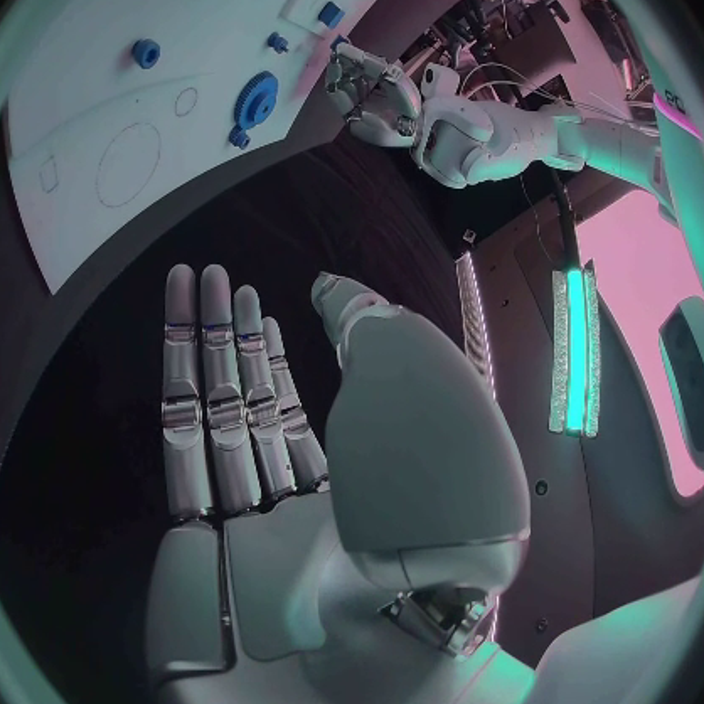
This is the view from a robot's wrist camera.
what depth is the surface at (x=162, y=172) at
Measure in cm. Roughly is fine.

14 centimeters

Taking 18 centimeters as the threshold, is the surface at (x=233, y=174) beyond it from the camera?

yep

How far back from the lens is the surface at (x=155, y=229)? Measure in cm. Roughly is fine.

20 centimeters

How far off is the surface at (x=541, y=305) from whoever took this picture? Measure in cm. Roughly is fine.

149 centimeters

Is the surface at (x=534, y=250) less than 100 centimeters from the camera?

nope

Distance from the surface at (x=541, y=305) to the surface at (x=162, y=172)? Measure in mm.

2201 millimeters

